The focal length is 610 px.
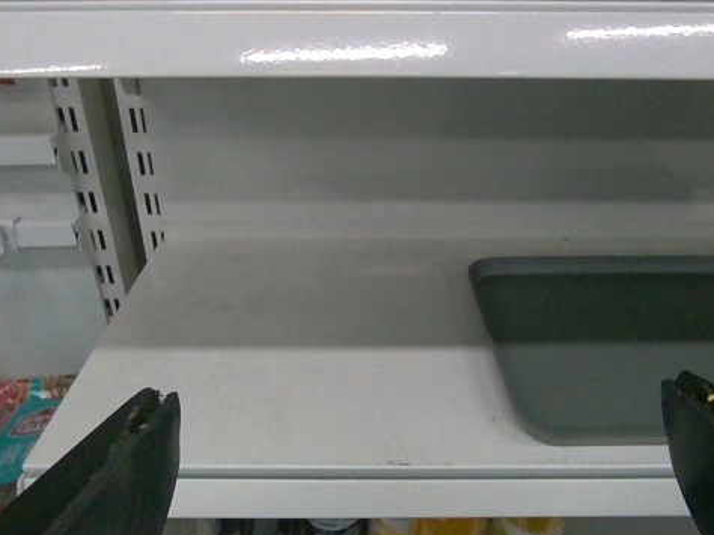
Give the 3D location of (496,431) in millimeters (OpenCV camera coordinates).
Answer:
(100, 117, 433)

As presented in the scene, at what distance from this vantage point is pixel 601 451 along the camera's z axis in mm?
417

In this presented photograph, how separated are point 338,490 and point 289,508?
0.04 metres

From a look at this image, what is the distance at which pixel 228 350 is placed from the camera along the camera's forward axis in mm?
526

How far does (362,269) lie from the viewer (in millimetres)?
645

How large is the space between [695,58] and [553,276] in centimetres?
38.6

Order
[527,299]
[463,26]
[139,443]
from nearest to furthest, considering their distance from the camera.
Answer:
[139,443] < [463,26] < [527,299]

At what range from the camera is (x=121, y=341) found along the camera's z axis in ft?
1.77

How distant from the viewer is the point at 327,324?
557mm

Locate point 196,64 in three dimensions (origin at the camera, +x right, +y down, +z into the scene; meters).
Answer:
(-0.066, -0.085, 0.252)

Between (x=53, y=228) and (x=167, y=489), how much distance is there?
0.65 m

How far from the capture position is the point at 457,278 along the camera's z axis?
62.7 cm

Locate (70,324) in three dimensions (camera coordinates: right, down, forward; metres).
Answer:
(-0.353, 0.070, 0.749)

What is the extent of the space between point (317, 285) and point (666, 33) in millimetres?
420

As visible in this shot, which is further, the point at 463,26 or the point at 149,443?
the point at 463,26

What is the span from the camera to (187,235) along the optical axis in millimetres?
698

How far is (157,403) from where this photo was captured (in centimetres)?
9.5

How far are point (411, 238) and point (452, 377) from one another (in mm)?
245

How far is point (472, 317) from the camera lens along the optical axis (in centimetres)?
56.2

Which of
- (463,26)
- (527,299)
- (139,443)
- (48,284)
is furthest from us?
(48,284)

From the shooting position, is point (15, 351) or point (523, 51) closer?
point (523, 51)

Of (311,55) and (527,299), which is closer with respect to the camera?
(311,55)

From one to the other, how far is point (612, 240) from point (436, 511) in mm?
424
